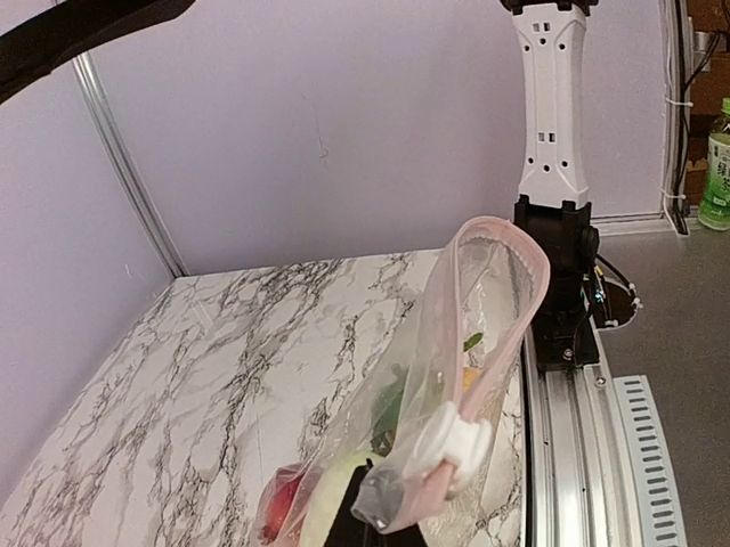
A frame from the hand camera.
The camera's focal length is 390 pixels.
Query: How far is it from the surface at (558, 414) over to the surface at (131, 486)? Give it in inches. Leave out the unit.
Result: 19.1
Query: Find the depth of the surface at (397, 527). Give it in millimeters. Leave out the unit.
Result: 64
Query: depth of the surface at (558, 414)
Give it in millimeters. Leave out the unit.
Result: 321
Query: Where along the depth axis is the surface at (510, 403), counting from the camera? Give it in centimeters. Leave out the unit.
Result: 34.8
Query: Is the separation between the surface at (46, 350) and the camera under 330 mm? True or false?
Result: False.
